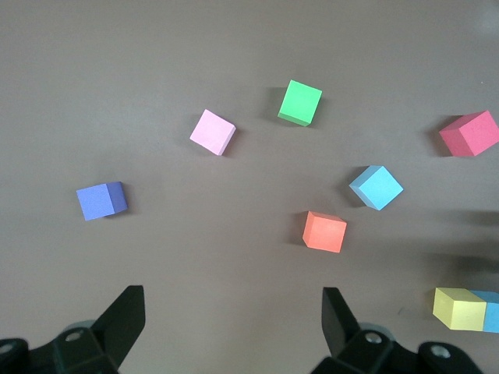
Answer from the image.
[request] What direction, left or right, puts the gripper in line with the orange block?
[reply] right
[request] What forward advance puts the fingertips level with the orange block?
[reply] 400 mm
